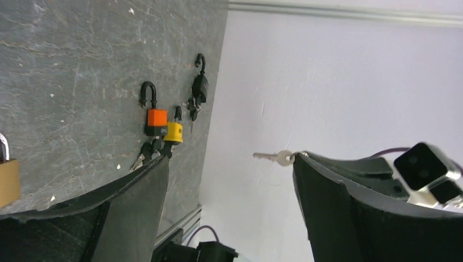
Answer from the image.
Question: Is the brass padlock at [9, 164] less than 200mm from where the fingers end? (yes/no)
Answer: yes

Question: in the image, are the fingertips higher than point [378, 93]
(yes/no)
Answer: No.

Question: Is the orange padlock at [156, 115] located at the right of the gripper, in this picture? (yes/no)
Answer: no

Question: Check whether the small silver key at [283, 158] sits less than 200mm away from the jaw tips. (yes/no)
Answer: yes

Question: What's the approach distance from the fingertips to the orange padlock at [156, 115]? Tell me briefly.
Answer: Around 175mm forward.

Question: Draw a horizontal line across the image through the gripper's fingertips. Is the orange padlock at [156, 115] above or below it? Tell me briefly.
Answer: In the image, the orange padlock at [156, 115] is above the gripper's fingertips.

